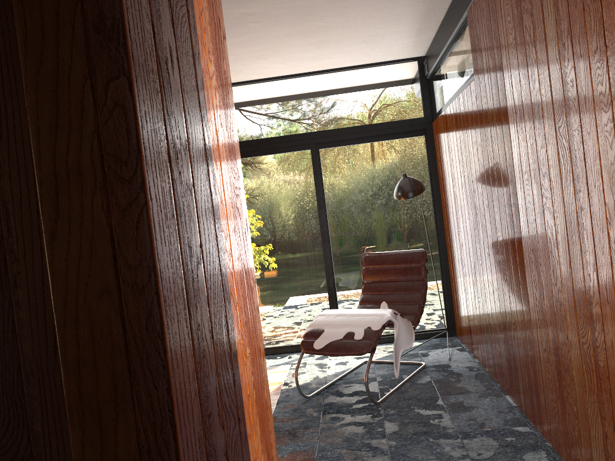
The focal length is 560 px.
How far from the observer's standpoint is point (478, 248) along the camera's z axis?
3.81 m

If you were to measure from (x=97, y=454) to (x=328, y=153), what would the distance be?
4.57 meters

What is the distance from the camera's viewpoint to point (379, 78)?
5087mm

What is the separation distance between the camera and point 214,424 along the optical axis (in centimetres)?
94

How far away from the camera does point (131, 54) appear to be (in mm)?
754

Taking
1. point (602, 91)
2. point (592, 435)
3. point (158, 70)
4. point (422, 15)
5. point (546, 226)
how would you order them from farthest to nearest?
1. point (422, 15)
2. point (546, 226)
3. point (592, 435)
4. point (602, 91)
5. point (158, 70)

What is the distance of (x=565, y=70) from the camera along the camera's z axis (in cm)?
203

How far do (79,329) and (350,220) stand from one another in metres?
4.50

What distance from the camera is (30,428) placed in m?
1.40

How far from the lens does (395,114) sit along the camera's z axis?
5091mm

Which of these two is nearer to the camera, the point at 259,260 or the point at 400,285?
the point at 400,285

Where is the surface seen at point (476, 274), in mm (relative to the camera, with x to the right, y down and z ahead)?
(1206, 316, 3973)

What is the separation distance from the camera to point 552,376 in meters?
2.59

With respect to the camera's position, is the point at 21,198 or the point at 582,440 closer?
the point at 21,198

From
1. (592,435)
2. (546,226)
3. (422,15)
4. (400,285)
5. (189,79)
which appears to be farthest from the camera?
(400,285)

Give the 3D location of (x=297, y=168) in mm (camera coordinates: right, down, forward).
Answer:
(-93, -575, 5174)

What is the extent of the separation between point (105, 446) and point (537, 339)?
2.44 m

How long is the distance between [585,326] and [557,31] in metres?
1.13

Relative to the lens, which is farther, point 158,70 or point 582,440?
point 582,440

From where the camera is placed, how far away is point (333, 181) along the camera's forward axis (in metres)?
5.20

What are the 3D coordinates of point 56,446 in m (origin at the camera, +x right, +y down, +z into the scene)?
(-0.63, 0.54, 1.40)

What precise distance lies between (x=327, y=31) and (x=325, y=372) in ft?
8.59

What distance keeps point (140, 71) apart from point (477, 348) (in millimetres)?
3951
